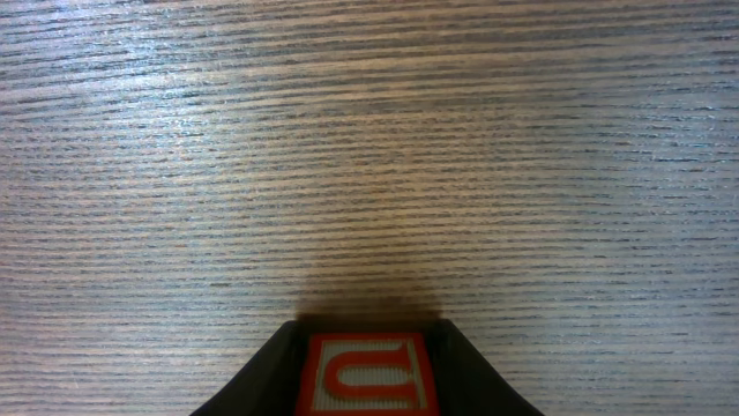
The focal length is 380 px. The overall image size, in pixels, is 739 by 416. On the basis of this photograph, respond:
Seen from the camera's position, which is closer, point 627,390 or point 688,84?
point 688,84

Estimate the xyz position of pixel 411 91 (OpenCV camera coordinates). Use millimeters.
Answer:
(9, -25, 81)

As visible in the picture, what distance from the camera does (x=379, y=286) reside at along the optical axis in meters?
0.094

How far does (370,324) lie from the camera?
0.321 ft

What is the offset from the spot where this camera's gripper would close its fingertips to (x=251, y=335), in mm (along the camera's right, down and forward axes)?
(-31, 0, 5)

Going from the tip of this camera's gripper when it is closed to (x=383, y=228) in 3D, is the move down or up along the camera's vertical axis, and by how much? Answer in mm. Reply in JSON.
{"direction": "up", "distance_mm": 29}

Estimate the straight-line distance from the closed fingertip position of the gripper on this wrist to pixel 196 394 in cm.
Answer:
5.3

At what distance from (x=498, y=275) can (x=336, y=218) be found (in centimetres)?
4.2

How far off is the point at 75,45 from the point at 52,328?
0.246 ft

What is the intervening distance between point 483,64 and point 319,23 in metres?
0.035

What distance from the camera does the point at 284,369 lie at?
7.4 cm

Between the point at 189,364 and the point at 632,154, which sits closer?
the point at 632,154

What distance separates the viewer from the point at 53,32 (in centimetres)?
7.9

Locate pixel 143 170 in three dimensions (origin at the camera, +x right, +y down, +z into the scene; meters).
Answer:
(-0.053, -0.009, 0.087)

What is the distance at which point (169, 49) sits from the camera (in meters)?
0.079

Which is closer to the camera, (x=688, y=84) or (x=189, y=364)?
(x=688, y=84)

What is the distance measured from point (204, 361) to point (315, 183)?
60mm

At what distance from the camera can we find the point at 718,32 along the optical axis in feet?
0.249

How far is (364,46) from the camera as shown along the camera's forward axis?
78 mm

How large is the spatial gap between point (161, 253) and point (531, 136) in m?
0.093

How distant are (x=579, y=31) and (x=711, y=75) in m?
0.030

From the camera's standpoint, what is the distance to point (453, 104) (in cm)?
8.1

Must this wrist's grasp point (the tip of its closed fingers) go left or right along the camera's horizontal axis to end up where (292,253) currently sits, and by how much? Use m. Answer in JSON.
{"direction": "left", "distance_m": 0.018}

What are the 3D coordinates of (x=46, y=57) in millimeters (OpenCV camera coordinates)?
(-70, -33, 81)

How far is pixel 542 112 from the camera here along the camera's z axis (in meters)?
0.081
